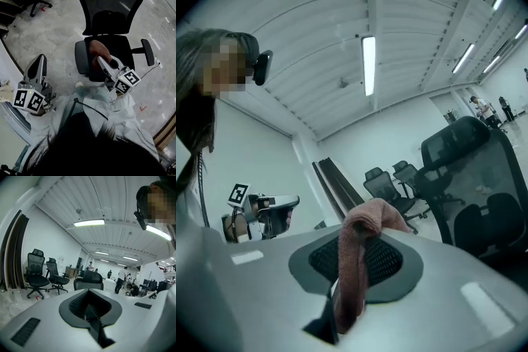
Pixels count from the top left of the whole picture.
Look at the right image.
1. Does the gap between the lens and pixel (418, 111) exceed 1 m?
yes
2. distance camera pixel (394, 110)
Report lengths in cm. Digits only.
282.3
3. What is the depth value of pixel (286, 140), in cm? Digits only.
195.0
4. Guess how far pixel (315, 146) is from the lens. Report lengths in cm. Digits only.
279.0
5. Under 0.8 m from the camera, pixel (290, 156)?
no
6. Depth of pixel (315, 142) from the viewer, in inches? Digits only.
116.7
